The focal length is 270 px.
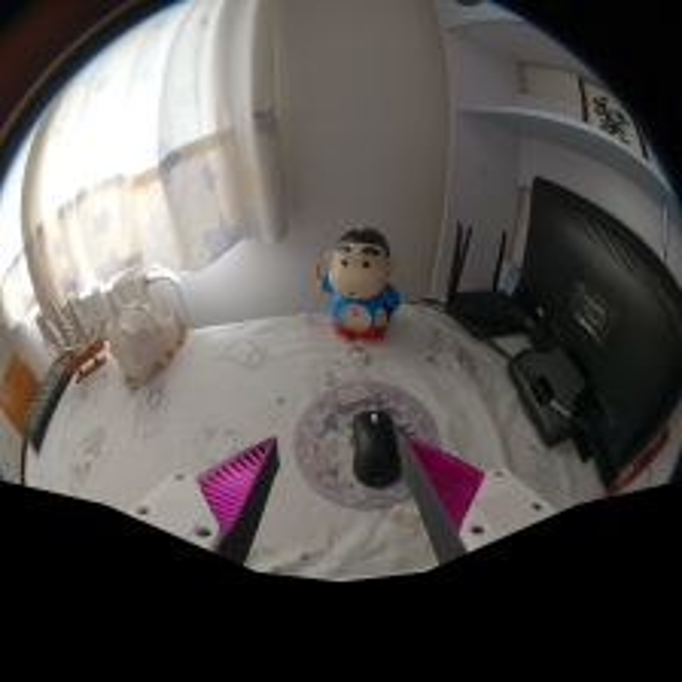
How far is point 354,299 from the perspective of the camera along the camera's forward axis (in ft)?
1.580

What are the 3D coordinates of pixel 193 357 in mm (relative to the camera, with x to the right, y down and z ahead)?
(-324, 39, 519)

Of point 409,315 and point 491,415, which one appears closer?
point 491,415

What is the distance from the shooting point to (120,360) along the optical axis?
1.392 feet

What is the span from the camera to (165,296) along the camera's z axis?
0.745 meters

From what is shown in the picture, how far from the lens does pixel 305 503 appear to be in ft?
1.032

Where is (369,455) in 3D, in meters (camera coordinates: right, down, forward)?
(0.039, 0.157, 0.340)

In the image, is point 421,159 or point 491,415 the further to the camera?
point 421,159

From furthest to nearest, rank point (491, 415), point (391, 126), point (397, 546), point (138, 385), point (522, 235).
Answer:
point (522, 235) > point (391, 126) > point (138, 385) > point (491, 415) > point (397, 546)

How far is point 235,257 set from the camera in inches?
28.95

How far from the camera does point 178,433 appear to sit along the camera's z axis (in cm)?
38.1

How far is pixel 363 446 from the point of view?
353 millimetres

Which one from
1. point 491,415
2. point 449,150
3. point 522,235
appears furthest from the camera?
point 522,235

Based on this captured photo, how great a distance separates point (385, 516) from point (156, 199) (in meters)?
0.812

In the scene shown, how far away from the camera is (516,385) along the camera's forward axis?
1.439ft

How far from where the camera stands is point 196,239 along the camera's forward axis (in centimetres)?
54.1

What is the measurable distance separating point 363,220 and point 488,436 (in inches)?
24.84

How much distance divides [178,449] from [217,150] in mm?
677

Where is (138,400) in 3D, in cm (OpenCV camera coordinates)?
(-42.1, 12.5, 42.0)

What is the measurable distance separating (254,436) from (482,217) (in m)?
0.838

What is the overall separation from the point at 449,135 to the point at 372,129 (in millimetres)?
221

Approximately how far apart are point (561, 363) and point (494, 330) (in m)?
0.213

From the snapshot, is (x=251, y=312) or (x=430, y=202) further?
(x=251, y=312)
